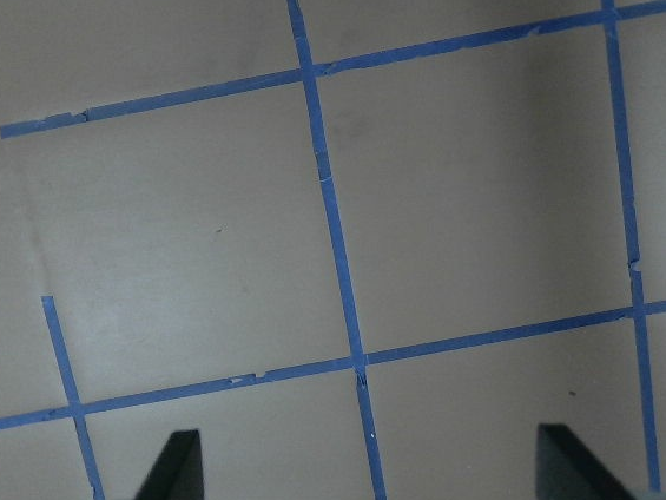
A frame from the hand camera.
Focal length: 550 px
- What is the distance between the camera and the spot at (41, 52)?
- 419 millimetres
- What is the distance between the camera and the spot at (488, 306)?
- 462 millimetres
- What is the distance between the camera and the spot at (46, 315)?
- 456 millimetres
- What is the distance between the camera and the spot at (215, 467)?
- 483 millimetres
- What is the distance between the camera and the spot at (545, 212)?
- 448 millimetres
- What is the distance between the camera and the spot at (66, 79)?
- 423 millimetres
